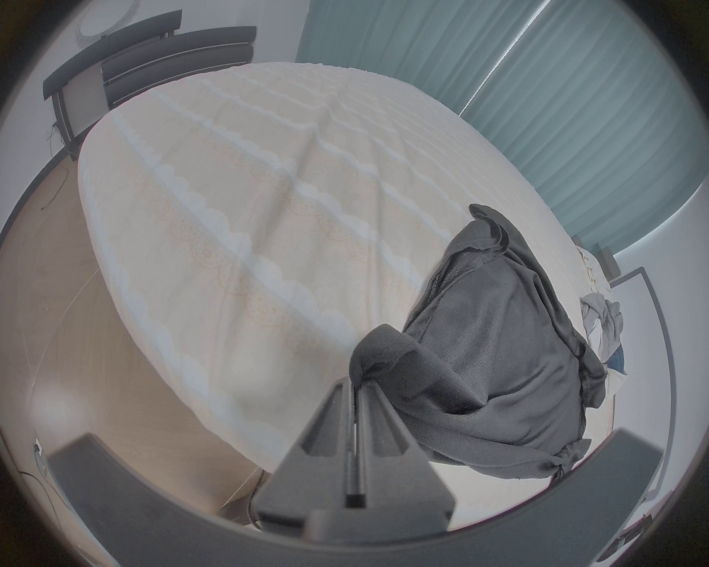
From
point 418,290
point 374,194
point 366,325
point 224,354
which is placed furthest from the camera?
point 374,194

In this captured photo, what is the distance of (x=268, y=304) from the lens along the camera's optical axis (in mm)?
106

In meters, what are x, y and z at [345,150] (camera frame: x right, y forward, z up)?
(-0.009, 0.188, 0.149)

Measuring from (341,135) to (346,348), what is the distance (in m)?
0.24

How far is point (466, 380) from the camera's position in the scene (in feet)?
0.39

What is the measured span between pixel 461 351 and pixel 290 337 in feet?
0.40

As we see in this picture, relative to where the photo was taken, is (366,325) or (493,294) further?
(493,294)

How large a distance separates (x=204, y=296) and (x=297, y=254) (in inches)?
2.50

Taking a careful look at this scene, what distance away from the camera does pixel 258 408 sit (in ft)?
0.28

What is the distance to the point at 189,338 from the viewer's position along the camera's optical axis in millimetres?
84

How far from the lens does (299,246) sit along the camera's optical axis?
12.6 cm

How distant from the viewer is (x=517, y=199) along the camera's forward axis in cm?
41.3

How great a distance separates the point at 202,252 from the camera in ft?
0.33

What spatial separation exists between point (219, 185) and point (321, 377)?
15.7cm

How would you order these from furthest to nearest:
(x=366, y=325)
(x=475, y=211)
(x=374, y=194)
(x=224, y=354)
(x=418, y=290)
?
(x=475, y=211)
(x=374, y=194)
(x=418, y=290)
(x=366, y=325)
(x=224, y=354)

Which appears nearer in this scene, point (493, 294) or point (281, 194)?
point (281, 194)

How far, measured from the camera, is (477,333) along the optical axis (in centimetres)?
14.2

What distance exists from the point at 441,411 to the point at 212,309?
15.7 centimetres

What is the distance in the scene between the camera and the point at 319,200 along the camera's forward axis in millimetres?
147

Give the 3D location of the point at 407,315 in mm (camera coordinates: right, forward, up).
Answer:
(40, 138, -24)

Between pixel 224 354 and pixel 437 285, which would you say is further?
pixel 437 285

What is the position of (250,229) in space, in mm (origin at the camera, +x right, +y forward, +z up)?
(-69, 117, 36)

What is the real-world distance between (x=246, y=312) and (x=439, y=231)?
0.19m
